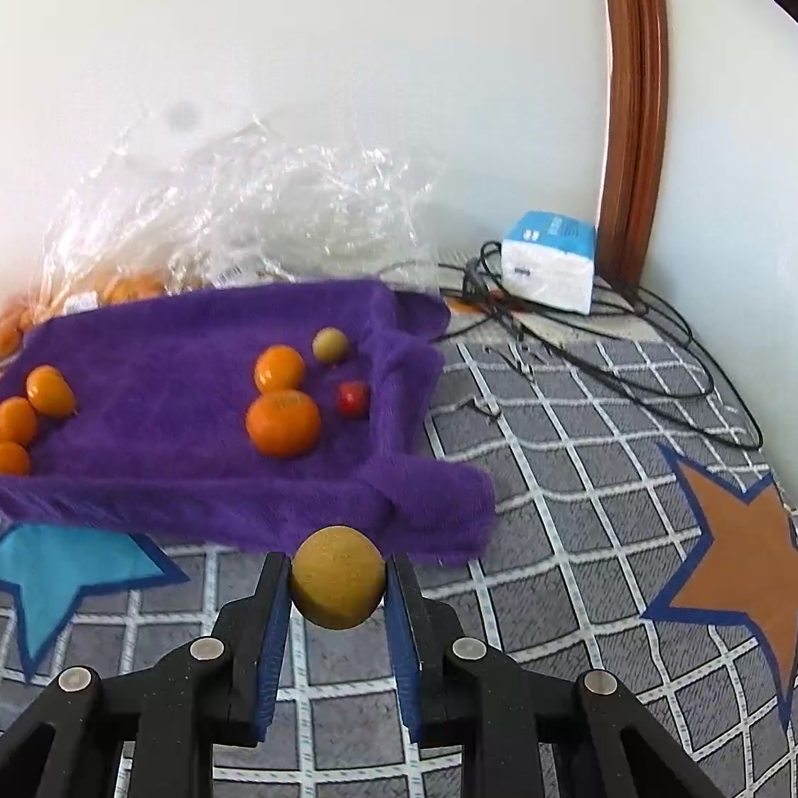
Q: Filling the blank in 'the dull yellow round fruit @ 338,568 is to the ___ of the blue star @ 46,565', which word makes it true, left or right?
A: right
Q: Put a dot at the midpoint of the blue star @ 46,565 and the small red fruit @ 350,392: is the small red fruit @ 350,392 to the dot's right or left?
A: right
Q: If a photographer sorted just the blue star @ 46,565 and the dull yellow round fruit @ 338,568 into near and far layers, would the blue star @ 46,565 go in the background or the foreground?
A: the background
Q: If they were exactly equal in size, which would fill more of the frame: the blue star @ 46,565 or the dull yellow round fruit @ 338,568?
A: the dull yellow round fruit
